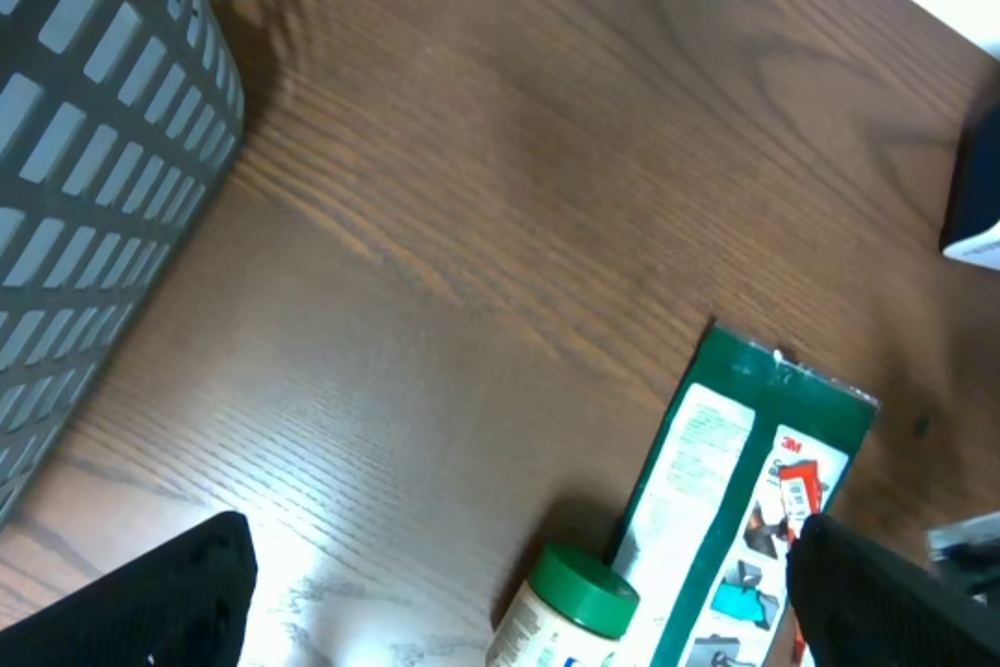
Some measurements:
> For alignment with the green packet at 762,417, is a rightward move of the end effector required? Return a boolean.
True
> Do I correct left or right to get aligned with the grey slotted basket at 82,102?
Left, as far as I can tell.
> The green packet at 762,417 — how far ahead of the fingertips along the approach axis?
Approx. 27.3 cm.
> What's the approach-axis offset to the grey slotted basket at 82,102 from the fingertips?
13.0 cm.
